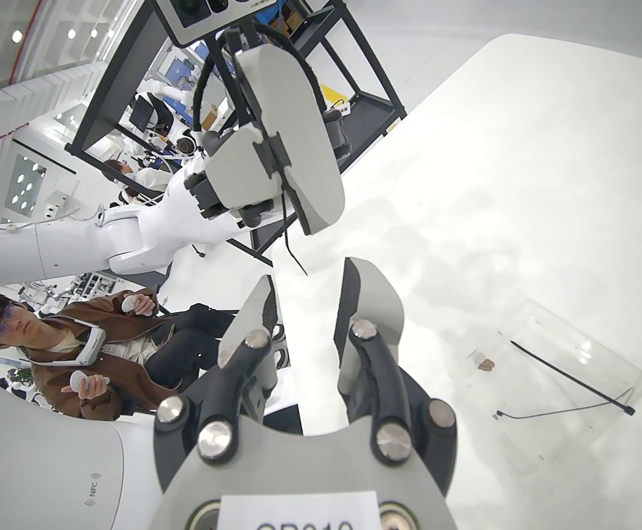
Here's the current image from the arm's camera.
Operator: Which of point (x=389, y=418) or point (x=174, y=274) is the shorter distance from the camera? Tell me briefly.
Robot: Measured from the camera, the closer of point (x=389, y=418) and point (x=174, y=274) is point (x=389, y=418).
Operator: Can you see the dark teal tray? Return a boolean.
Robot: False
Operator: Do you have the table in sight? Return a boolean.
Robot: True
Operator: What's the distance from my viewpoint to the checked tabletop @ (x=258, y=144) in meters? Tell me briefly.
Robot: I don't see the checked tabletop anywhere in the frame.
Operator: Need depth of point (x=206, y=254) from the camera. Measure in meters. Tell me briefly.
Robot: The camera sees point (x=206, y=254) at a depth of 2.283 metres.
